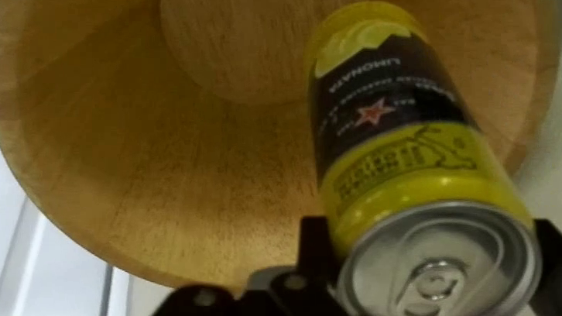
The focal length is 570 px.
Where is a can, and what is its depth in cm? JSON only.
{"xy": [399, 118], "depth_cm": 15.6}
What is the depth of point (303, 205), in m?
0.415
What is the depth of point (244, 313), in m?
0.119
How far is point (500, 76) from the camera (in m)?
0.353
